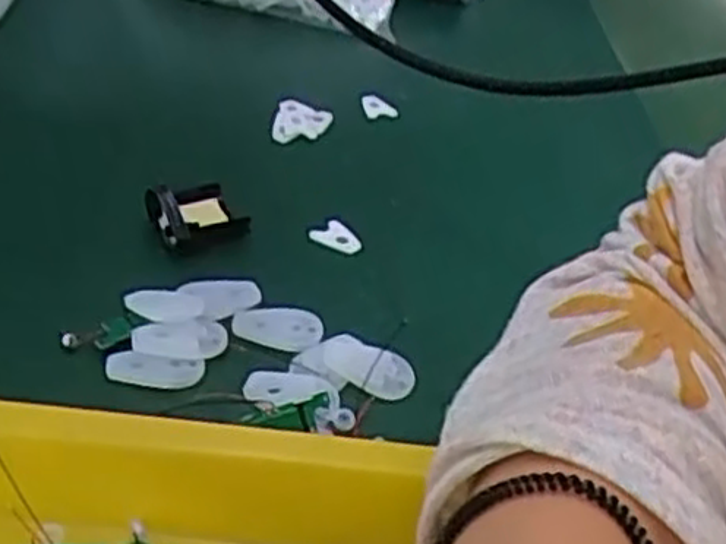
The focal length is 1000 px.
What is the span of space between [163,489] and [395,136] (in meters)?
0.310

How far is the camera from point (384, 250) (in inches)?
20.83

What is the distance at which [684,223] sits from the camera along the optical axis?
31.2 centimetres

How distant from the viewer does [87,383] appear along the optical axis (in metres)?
0.367

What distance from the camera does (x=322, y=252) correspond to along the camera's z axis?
46.4cm

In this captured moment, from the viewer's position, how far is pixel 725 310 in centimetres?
29.7

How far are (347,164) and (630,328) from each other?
0.870 feet

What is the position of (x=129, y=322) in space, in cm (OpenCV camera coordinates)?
(-9.3, 2.0, 39.6)

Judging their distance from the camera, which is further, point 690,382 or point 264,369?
point 264,369

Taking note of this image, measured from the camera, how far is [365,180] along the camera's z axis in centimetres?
53.2

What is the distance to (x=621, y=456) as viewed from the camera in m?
0.246

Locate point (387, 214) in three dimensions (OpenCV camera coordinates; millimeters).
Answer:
(13, -31, 532)

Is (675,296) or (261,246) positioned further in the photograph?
(261,246)

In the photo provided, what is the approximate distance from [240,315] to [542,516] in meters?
0.201

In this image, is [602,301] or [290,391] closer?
[602,301]

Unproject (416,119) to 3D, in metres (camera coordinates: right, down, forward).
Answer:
(0.031, -0.090, 0.586)

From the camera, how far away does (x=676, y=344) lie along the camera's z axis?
29.4 cm

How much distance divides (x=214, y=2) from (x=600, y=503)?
21.79 inches

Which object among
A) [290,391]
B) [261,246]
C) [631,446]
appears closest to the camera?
[631,446]

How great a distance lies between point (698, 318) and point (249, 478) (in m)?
0.147

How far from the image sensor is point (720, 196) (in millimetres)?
301

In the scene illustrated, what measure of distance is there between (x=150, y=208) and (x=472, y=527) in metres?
0.259

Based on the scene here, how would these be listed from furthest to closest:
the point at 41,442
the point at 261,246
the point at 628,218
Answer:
the point at 261,246
the point at 628,218
the point at 41,442
